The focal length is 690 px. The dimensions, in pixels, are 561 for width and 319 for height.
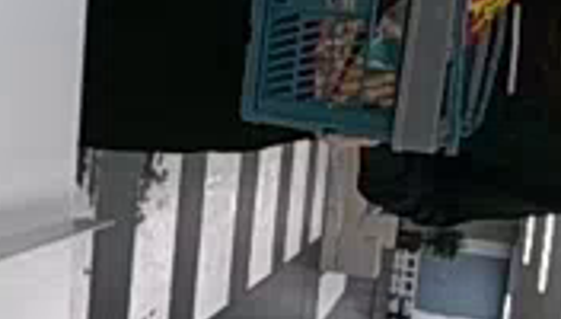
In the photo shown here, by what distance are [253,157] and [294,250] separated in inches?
65.35

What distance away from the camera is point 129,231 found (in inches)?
100.29

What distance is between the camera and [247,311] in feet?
14.28

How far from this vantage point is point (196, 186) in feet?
10.53

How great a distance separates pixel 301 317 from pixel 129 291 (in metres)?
3.76

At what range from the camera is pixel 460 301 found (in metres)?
15.33

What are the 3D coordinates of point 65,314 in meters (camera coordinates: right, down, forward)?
(-0.222, 0.159, 0.694)

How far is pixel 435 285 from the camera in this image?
15.44m

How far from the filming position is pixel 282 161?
4.80 m

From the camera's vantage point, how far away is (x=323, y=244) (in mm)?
6845

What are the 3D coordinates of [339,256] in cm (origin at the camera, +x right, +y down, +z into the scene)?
(56.7, 96.5, 689.5)

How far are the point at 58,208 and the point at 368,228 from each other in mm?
7359

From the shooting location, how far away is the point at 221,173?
3.54 metres

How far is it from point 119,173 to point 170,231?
59.1 centimetres

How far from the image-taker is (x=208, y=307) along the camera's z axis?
357.6 cm

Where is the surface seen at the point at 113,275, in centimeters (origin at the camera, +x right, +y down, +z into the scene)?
(-61.0, 42.4, 246.8)
